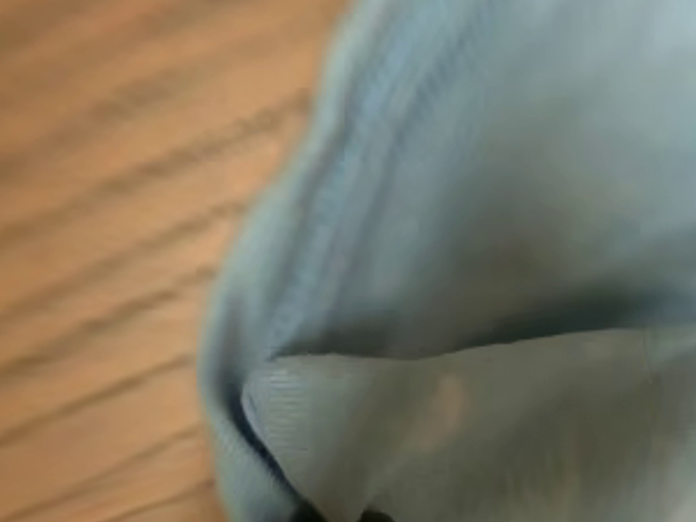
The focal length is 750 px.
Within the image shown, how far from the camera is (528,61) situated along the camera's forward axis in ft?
0.382

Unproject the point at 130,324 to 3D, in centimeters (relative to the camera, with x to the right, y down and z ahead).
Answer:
(-3.5, 1.0, 12.2)

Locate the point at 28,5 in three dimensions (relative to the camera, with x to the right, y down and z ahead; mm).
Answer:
(-51, -41, 120)

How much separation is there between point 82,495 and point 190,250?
45mm

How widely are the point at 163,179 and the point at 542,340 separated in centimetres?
6.6

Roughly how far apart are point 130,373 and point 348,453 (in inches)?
1.49

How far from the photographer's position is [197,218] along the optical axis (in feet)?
0.395

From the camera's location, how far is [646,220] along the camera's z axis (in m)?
0.118

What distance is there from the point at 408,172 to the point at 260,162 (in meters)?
0.023

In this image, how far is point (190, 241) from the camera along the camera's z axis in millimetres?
121

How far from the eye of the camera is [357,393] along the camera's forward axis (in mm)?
117

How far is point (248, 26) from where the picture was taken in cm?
11.9

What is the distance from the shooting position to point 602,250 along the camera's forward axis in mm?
118

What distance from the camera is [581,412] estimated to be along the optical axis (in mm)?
118

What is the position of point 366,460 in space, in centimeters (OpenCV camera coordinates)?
(0.3, 3.1, 11.7)

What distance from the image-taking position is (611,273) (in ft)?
0.388

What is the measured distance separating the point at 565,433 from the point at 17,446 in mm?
90

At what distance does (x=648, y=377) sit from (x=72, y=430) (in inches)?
3.67
